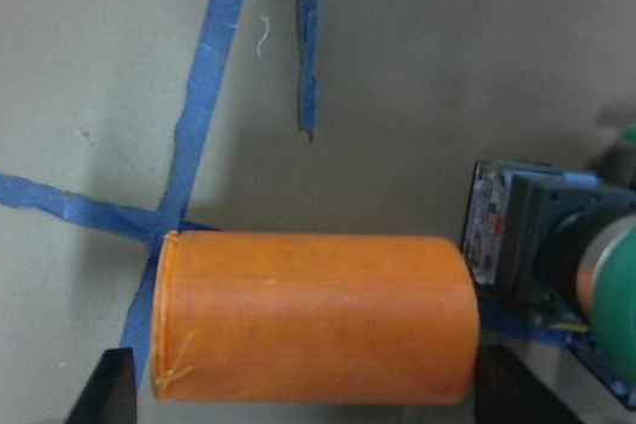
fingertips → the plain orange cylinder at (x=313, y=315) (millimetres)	29
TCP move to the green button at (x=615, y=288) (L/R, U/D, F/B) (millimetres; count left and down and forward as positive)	[-55, -40, -53]
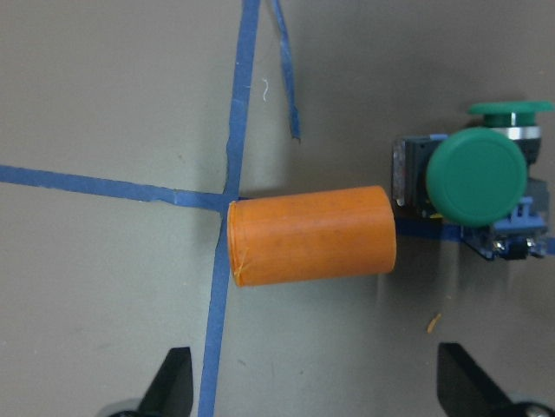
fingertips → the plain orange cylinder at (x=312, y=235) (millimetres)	56
